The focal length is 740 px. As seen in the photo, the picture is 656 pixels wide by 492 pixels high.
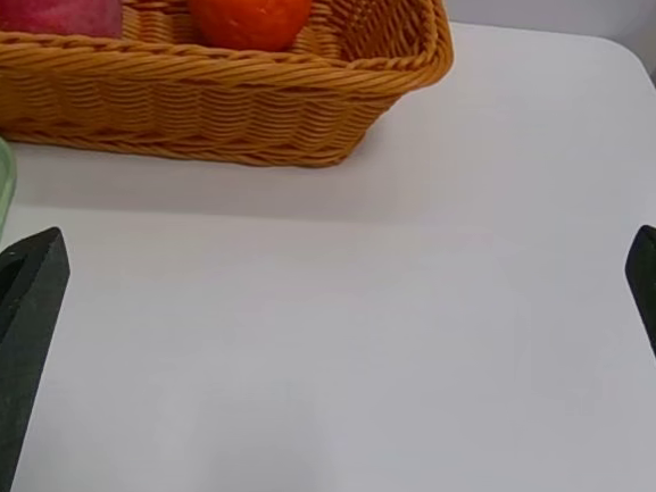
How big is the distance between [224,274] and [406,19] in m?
0.168

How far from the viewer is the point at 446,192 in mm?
429

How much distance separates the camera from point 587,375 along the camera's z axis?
1.165ft

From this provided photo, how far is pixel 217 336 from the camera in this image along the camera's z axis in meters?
0.335

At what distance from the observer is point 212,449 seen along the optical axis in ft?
0.972

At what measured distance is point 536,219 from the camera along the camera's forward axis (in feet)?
1.392

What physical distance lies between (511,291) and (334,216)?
0.327ft

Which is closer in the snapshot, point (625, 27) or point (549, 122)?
point (549, 122)

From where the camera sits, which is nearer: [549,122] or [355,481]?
[355,481]

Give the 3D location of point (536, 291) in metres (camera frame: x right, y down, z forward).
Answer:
(0.106, 0.024, 0.387)

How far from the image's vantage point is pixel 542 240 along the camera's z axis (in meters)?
0.415

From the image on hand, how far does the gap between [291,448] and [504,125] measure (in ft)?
0.879

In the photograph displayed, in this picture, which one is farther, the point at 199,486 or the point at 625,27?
the point at 625,27

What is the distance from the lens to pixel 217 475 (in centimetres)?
28.9

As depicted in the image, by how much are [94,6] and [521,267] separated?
25.5 cm

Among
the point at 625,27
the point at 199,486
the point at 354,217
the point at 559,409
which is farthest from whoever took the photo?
the point at 625,27

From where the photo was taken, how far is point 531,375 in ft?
1.147

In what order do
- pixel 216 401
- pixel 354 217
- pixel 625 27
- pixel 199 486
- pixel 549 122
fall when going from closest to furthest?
pixel 199 486, pixel 216 401, pixel 354 217, pixel 549 122, pixel 625 27

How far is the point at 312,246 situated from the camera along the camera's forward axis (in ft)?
1.257

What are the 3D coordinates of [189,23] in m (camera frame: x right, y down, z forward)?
(-0.090, -0.142, 0.478)

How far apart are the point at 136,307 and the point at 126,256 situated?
0.108ft

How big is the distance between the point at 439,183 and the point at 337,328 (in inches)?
4.96

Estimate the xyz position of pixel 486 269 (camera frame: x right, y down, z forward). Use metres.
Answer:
(0.081, 0.013, 0.392)
